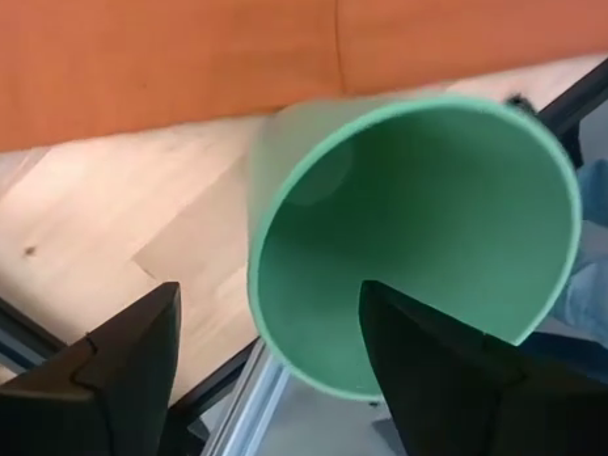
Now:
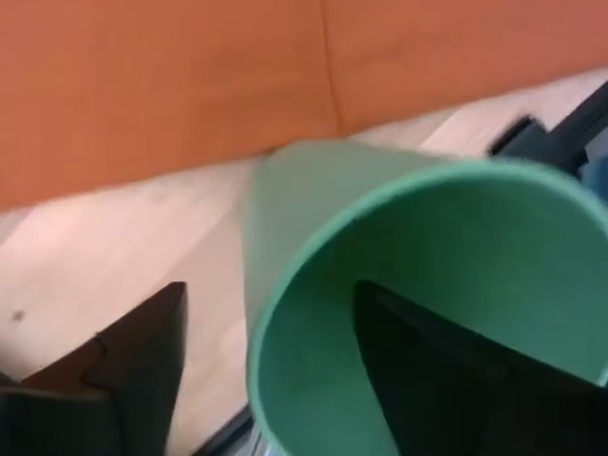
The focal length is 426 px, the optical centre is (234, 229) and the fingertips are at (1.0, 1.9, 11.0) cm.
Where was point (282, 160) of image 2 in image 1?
[288, 116]
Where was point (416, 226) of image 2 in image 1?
[400, 166]
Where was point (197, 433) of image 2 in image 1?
[192, 374]
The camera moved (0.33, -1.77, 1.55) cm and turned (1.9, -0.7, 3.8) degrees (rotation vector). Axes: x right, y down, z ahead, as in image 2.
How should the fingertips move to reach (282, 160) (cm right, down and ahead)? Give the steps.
Match in image 1: (288, 116)
Lens distortion: small
With the camera's turn undone = (288, 116) rotated by (-1.9, 0.7, -3.8) degrees = (286, 127)
Disparity in y = 127 - 160 = -33 px
Pixels from centre = 127 - 229 = -102 px
Depth = (focal length · move down - pixels from centre · move ahead) / disparity = (426 · (-1.77) - (-102) · 1.55) / (-33) = (-754.02 - (-158.1)) / (-33) = -595.92 / (-33) = 18.1 cm
Right of the camera = (x - centre x) · depth / focal length = (282 - 234) · 18.1 / 426 = 2.0 cm
Down from the camera = (y - centre y) · depth / focal length = (160 - 229) · 18.1 / 426 = -2.9 cm
From the fingertips = (right, down, depth) - fingertips = (2.0, -2.9, 18.1) - (1.0, 1.9, 11.0) = (1.0, -4.8, 7.1) cm
Between the fingers? no
